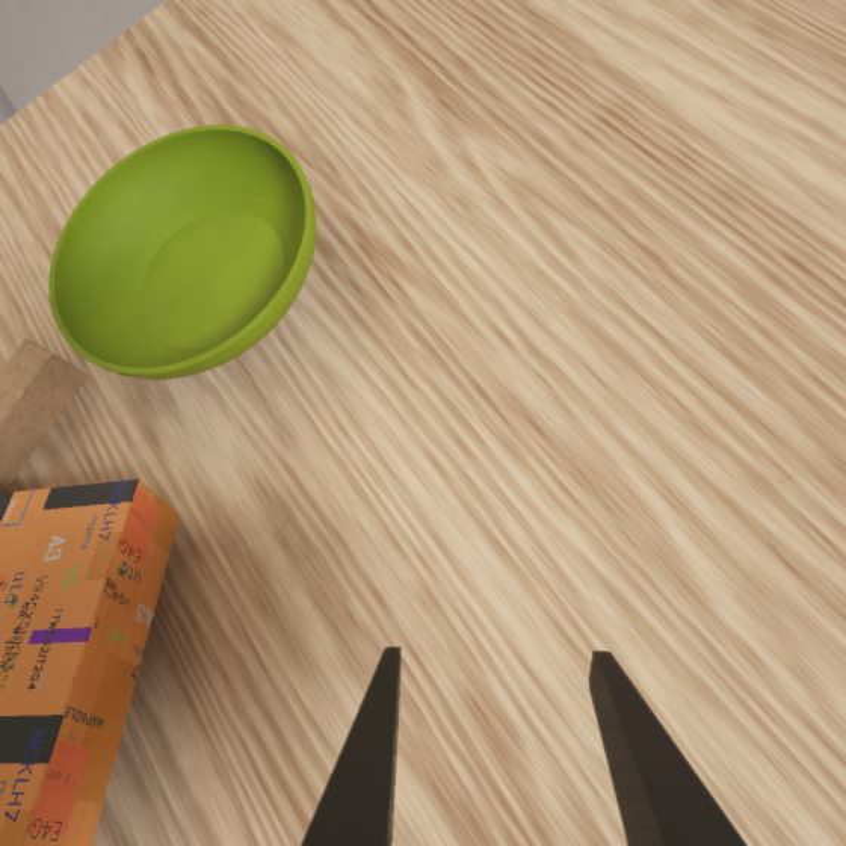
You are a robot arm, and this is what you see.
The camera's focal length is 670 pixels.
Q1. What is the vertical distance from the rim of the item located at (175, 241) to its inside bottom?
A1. About 0.9 in

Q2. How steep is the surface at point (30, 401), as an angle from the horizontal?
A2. About 90°

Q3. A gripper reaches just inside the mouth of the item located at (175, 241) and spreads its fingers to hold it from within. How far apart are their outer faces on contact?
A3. About 3.6 in

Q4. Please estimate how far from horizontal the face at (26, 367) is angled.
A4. About 1°

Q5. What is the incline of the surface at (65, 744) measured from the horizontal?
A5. About 90°

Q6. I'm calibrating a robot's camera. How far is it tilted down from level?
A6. About 66°

